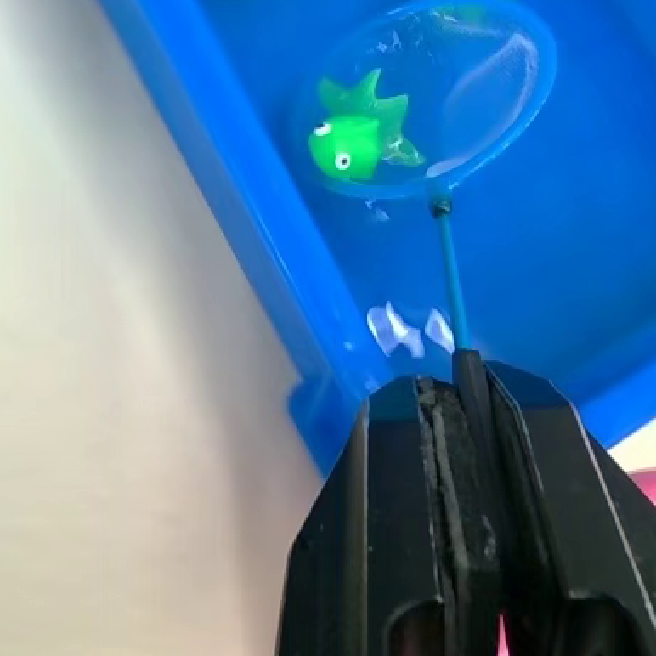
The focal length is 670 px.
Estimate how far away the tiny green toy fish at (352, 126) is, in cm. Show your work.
True size ≈ 2.8 cm
Endpoints: (308, 139), (407, 112)
Apparent size = sqrt((407 - 308)^2 + (139 - 112)^2) = 103 px
Depth = focal length * true size / apparent size = 670 * 2.8 / 103 = 18.2 cm
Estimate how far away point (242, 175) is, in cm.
13.3
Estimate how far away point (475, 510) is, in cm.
6.6
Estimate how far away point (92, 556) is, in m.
0.16
